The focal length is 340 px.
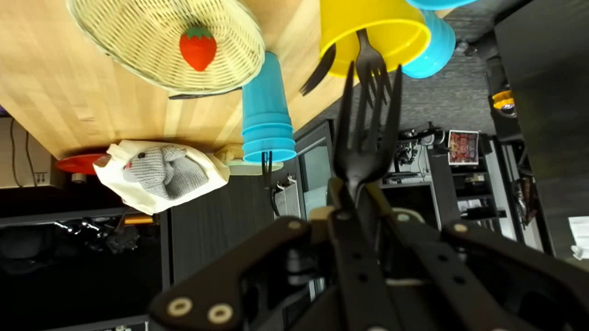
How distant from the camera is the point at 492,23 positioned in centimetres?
225.9

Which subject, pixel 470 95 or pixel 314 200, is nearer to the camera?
pixel 470 95

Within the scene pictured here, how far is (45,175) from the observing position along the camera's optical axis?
1.149 metres

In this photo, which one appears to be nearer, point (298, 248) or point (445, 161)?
point (298, 248)

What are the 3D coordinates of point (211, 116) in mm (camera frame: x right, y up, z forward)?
(-171, 101, 691)

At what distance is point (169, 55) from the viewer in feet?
1.405

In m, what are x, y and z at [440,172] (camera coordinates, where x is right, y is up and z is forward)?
(1.867, -0.091, 4.327)

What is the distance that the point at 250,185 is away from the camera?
1358 millimetres

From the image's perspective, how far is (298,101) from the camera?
2.227ft

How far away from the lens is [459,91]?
3.271 m

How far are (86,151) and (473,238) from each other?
89.9 cm

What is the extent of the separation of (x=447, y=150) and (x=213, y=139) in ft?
13.774

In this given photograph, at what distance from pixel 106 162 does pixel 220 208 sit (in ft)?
1.788

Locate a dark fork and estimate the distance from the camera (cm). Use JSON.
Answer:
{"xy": [363, 158], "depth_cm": 15.8}

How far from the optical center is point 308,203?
14.293 feet

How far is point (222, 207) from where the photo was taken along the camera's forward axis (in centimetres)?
130.8

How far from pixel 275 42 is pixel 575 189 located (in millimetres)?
1886

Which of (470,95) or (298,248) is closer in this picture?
(298,248)
